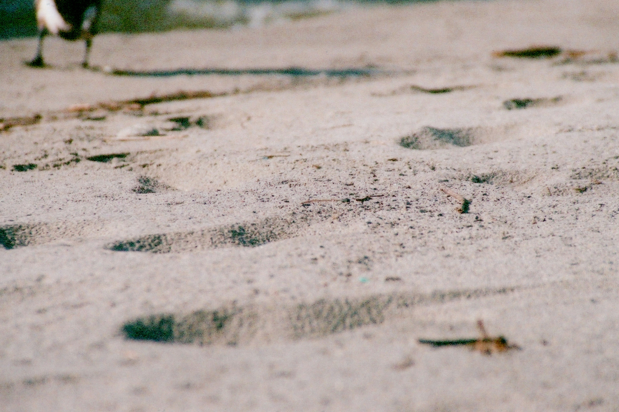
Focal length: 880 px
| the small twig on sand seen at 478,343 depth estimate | 30.0 in. |
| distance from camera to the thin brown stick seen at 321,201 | 41.0 in. |
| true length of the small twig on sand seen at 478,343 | 3.5 in. |
